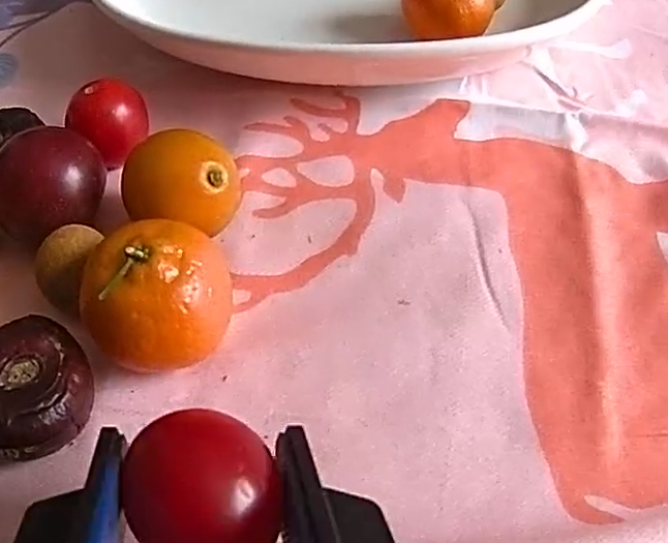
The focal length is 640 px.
Looking at the surface at (520, 18) and the surface at (113, 96), what sits nearer the lens is the surface at (113, 96).
Going straight from the surface at (605, 413) to the surface at (655, 512) covers 3 cm.
For the surface at (579, 271) versus the surface at (605, 413), closer to the camera is the surface at (605, 413).
The actual distance between the surface at (579, 271) and the surface at (487, 287) is close to 3 cm.
The estimated depth of the surface at (487, 287) from the camera is 19 cm.
The depth of the surface at (655, 512) is 14 cm.
